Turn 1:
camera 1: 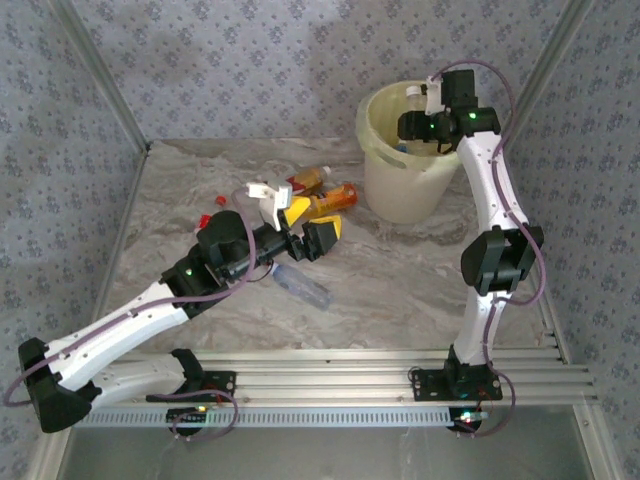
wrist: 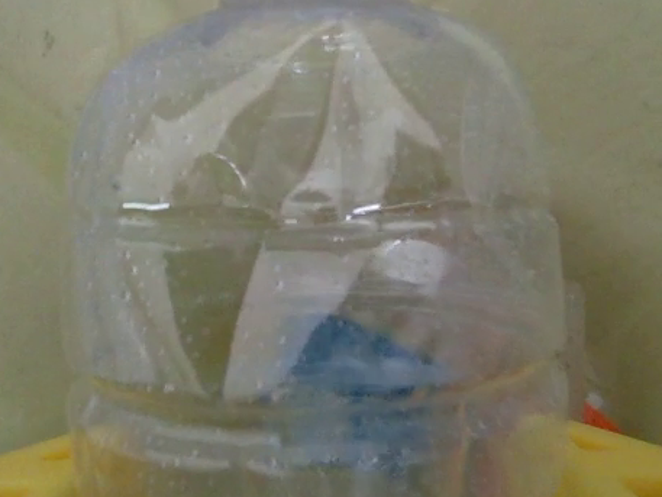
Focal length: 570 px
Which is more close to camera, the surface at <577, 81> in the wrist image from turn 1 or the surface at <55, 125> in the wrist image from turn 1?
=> The surface at <55, 125> in the wrist image from turn 1
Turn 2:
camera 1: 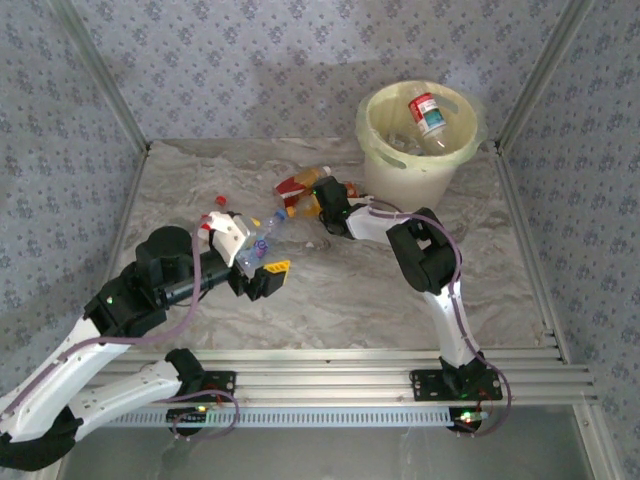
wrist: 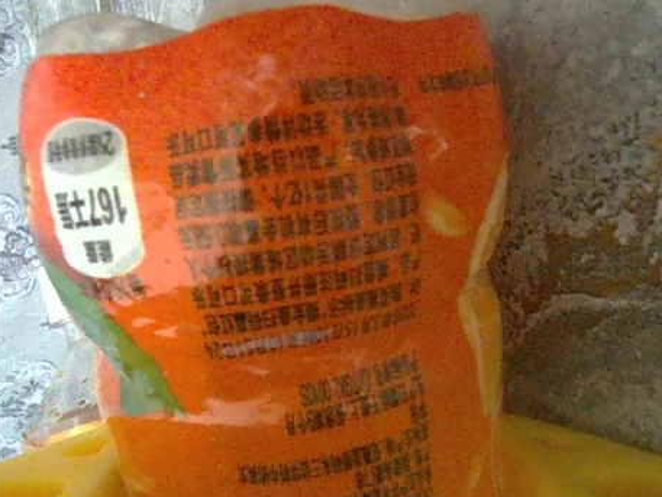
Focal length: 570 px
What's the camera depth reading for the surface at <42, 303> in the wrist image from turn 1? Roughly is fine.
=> 175 millimetres
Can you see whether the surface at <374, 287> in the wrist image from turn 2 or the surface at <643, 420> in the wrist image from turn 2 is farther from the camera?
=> The surface at <643, 420> in the wrist image from turn 2
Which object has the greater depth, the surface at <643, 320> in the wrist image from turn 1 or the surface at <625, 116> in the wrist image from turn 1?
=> The surface at <643, 320> in the wrist image from turn 1
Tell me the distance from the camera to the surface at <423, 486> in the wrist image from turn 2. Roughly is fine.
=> 63 millimetres
